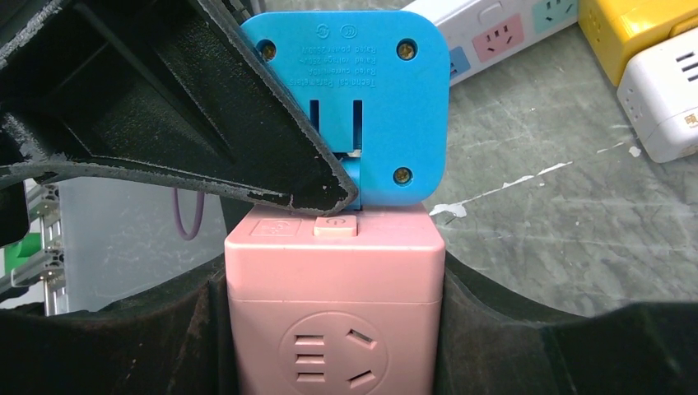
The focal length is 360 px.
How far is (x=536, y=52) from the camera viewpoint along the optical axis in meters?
0.278

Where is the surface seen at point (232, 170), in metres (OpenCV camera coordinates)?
(-0.034, -0.007, 0.099)

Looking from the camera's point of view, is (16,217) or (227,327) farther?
(16,217)

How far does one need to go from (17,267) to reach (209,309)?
78.3 cm

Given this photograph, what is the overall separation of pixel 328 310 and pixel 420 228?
0.035m

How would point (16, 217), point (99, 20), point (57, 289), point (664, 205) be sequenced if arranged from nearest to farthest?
1. point (99, 20)
2. point (16, 217)
3. point (664, 205)
4. point (57, 289)

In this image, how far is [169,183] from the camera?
0.323 ft

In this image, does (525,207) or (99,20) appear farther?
(525,207)

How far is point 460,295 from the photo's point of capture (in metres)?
0.085

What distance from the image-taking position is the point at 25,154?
0.304 feet

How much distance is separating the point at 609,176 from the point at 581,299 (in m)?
0.088

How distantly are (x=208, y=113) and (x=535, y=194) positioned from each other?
9.76 inches

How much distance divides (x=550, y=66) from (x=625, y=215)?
12.2cm

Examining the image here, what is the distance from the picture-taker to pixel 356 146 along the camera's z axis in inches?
4.13

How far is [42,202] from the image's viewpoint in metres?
0.625

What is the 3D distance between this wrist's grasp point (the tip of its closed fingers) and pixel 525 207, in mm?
182

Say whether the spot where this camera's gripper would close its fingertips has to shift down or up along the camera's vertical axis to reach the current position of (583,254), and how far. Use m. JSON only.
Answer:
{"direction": "down", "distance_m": 0.023}

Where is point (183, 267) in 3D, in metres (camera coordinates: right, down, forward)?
(-0.217, 0.091, 0.448)

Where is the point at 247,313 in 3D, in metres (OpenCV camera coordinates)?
(-0.029, 0.032, 0.096)

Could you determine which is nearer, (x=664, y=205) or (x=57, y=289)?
(x=664, y=205)

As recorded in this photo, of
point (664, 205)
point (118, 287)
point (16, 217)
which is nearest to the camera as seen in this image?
point (16, 217)

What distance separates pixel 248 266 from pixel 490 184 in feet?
0.776

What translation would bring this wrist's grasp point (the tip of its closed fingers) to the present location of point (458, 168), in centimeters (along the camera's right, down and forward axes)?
(9.2, -4.2, 14.9)

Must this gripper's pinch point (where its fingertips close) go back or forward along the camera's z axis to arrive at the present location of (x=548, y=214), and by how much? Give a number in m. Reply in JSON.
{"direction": "forward", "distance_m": 0.114}

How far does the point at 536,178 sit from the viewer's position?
270 mm

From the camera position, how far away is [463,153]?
29.8cm

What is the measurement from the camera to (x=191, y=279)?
93 millimetres
